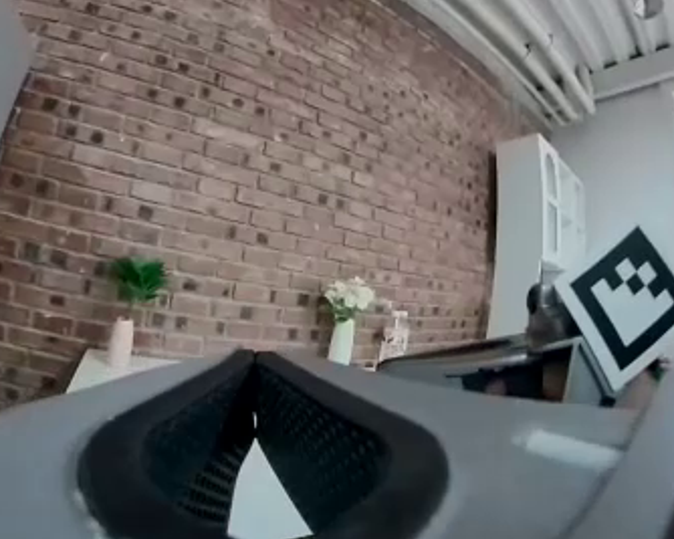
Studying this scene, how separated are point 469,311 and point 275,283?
115.4cm

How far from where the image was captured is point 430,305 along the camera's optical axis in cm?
146.0

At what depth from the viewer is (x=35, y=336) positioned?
1.856 ft

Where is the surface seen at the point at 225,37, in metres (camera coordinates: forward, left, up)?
(0.772, 0.337, 0.764)

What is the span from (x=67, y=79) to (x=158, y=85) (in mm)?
272

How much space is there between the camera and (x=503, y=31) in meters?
1.424

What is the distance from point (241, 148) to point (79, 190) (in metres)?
0.496

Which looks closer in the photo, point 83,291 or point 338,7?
point 83,291

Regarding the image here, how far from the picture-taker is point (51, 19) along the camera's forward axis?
1.420 feet

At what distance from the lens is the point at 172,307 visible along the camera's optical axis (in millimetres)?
786

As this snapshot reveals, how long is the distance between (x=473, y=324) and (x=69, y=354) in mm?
1798

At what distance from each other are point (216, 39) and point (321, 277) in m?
0.896

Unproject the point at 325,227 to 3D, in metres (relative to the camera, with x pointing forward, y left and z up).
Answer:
(1.071, 0.036, 0.146)

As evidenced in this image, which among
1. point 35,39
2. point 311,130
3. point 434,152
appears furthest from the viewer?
point 434,152

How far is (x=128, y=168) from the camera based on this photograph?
0.662 metres

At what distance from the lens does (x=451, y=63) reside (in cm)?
154.4

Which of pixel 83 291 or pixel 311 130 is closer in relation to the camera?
pixel 83 291

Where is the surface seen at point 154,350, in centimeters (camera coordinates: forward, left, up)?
(76.7, 49.6, -25.1)

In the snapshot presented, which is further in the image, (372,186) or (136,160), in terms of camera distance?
(372,186)

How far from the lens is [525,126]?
2181 mm

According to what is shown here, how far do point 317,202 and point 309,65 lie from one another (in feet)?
1.730

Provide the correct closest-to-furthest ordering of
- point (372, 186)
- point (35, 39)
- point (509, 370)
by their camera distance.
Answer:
point (509, 370), point (35, 39), point (372, 186)

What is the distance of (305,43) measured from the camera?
0.960 m
